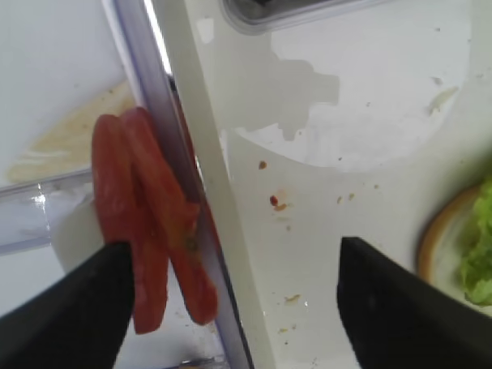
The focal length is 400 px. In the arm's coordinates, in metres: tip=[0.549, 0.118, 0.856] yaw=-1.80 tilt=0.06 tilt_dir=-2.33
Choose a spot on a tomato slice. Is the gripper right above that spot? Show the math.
Tomato slice: at (125, 215)
Where the gripper would land: (226, 174)
Gap right in the picture: about -0.040 m
Gap up in the picture: about 0.002 m
Picture right, in the arm's axes = (cos(yaw), sin(yaw)) = (cos(-1.80), sin(-1.80)) = (-0.227, -0.974)
Picture up, in the arm's axes = (-sin(yaw), cos(yaw)) = (0.974, -0.227)
Move = gap right * picture right + gap up * picture up = -0.040 * (-0.227, -0.974) + 0.002 * (0.974, -0.227) = (0.011, 0.039) m
Goal = tip + move = (0.549, 0.118) + (0.011, 0.039) = (0.560, 0.157) m
Distance to move = sqrt(0.011^2 + 0.039^2) = 0.041 m
Lined up (within 0.02 m)? 0.041 >= 0.02, so no
